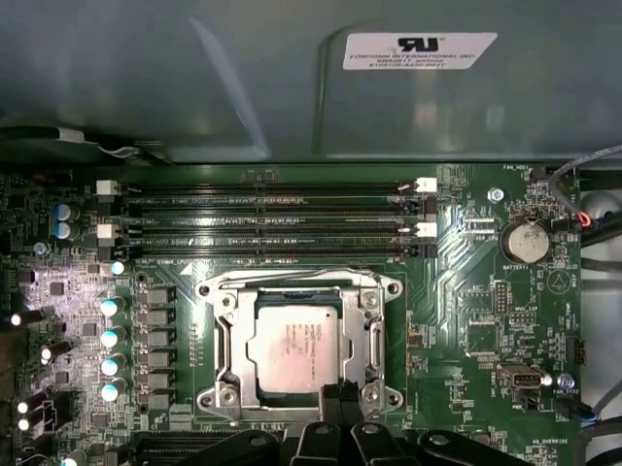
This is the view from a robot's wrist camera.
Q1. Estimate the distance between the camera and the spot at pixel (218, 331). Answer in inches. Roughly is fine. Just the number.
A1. 7

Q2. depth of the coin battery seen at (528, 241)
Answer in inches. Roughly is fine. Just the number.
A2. 7

